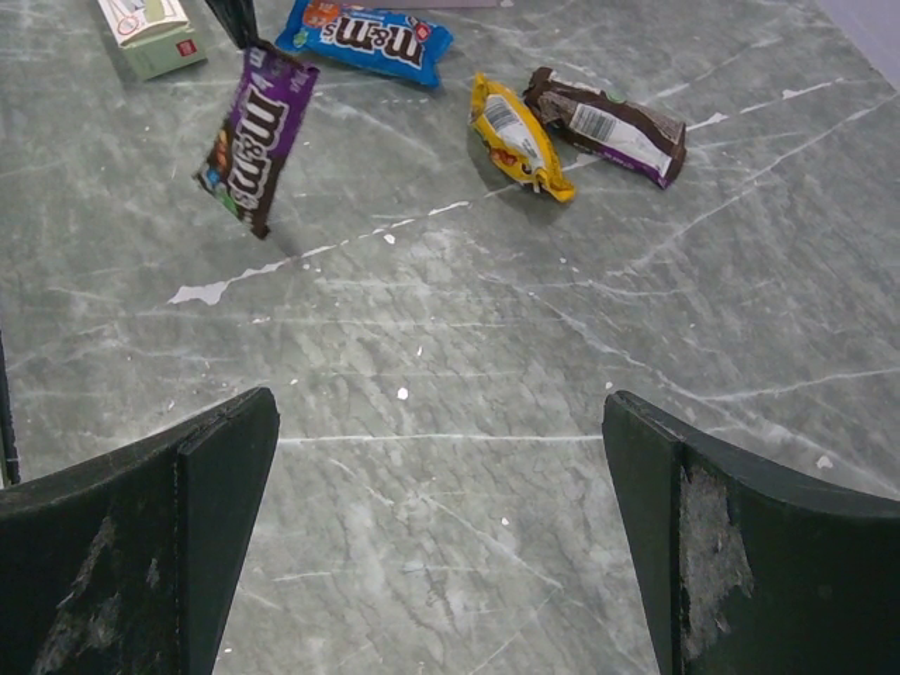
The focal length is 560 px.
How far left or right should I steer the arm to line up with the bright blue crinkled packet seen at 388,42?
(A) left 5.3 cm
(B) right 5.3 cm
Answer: A
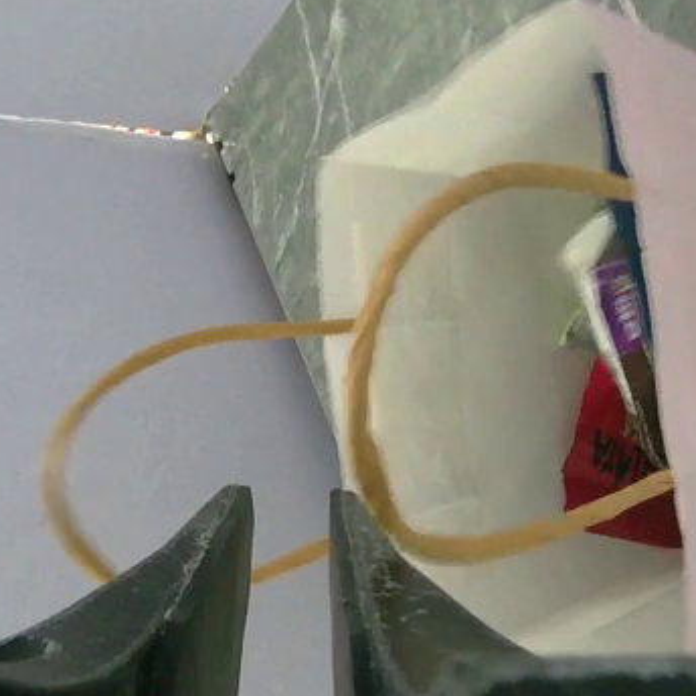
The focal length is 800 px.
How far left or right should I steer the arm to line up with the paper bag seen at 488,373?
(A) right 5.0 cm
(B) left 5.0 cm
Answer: A
